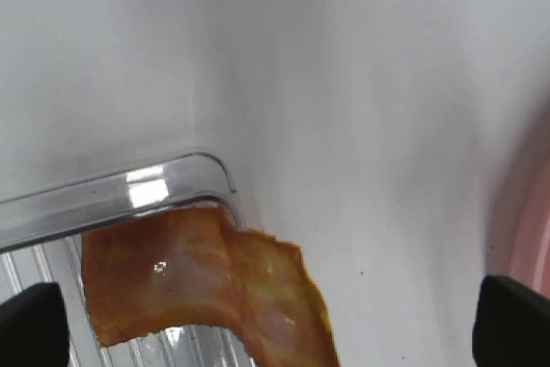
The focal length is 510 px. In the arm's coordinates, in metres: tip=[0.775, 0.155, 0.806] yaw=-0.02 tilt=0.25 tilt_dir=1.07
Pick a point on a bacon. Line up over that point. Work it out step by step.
Bacon: pixel (172, 268)
Spot straight below the gripper: (270, 315)
Gap right in the picture ~ -0.027 m
Gap up in the picture ~ -0.012 m (measured in the arm's xy plane; from this camera angle, the point appears above the landing spot)
Picture right, in the arm's axes = (cos(yaw), sin(yaw)) = (cos(-0.02), sin(-0.02)) = (1.000, -0.020)
Picture up, in the arm's axes = (-sin(yaw), cos(yaw)) = (0.020, 1.000)
Move = gap right * picture right + gap up * picture up = -0.027 * (1.000, -0.020) + (-0.012) * (0.020, 1.000) = (-0.027, -0.011) m
New position = tip + move = (0.775, 0.155) + (-0.027, -0.011) = (0.748, 0.144) m
Distance to move = sqrt((-0.027)**2 + (-0.011)**2) = 0.029 m
Lined up already (within 0.02 m)? 0.029 >= 0.02, so no
